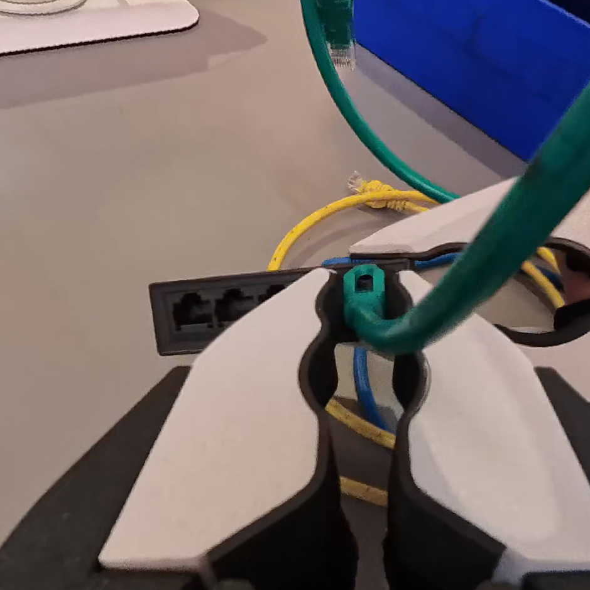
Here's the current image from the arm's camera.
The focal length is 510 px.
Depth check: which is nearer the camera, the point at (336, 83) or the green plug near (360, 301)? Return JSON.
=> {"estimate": "green plug near (360, 301)"}
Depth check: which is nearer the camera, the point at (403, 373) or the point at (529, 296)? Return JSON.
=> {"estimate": "point at (403, 373)"}
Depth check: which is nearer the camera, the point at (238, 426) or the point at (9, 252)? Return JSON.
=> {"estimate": "point at (238, 426)"}
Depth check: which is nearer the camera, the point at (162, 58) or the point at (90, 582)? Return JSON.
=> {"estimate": "point at (90, 582)"}
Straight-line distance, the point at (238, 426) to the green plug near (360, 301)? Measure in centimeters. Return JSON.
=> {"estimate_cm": 4.6}
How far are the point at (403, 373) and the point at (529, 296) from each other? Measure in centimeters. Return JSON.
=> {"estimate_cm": 21.3}
